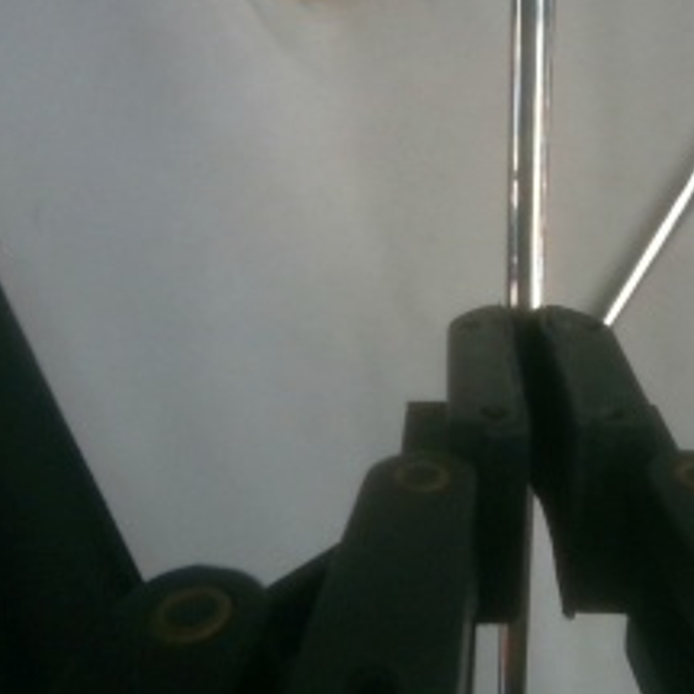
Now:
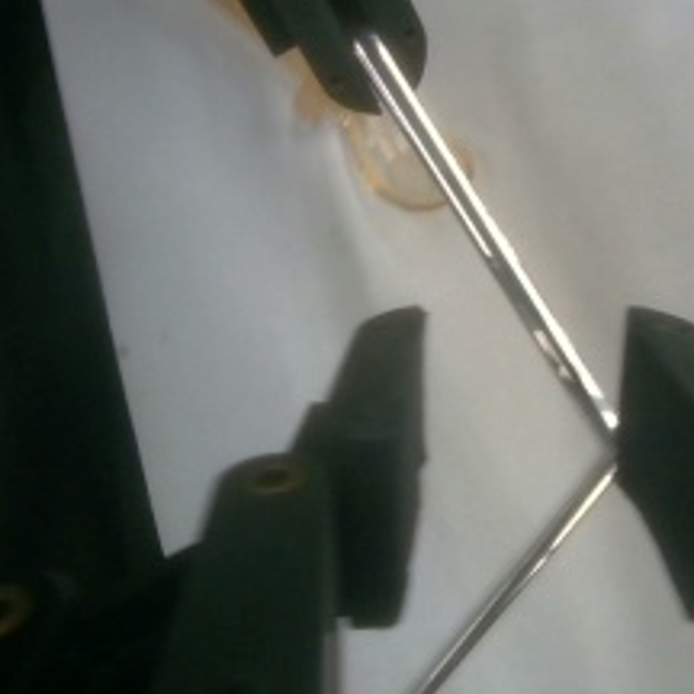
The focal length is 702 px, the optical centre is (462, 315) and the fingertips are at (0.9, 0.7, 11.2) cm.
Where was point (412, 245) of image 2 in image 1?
[322, 47]
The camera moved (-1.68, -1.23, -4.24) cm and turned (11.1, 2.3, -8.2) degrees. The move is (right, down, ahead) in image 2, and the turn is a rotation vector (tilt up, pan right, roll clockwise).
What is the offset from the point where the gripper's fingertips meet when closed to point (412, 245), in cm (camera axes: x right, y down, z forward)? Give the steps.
Match in image 1: (322, 47)
Lens distortion: small
With the camera's turn undone = (322, 47) rotated by (-11.1, -2.3, 8.2) degrees = (329, 174)
Disparity in x = 329 - 412 = -83 px
Pixels from centre = 329 - 462 = -133 px
Depth = (focal length × move right - pixels from centre × move ahead) / disparity = (702 × (-1.68) - (-133) × (-4.24)) / (-83) = (-1179.36 - 563.92) / (-83) = -1743.28 / (-83) = 21.0 cm
Right of the camera = (x - centre x) × depth / focal length = (412 - 462) × 21.0 / 702 = -1.5 cm
Down from the camera = (y - centre y) × depth / focal length = (245 - 315) × 21.0 / 702 = -2.1 cm
Offset = (right, down, depth) - fingertips = (-1.5, -2.1, 21.0) - (0.9, 0.7, 11.2) = (-2.4, -2.8, 9.8) cm
Between the fingers? no
